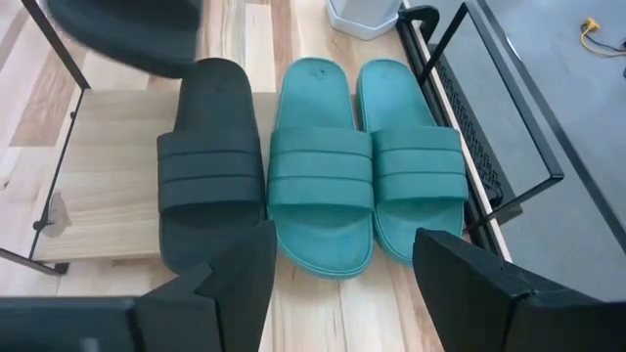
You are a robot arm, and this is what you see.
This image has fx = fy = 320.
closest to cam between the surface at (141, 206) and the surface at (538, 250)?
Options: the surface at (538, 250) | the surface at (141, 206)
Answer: the surface at (141, 206)
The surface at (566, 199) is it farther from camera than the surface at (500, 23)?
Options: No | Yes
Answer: No
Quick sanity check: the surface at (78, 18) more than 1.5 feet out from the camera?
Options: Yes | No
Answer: No
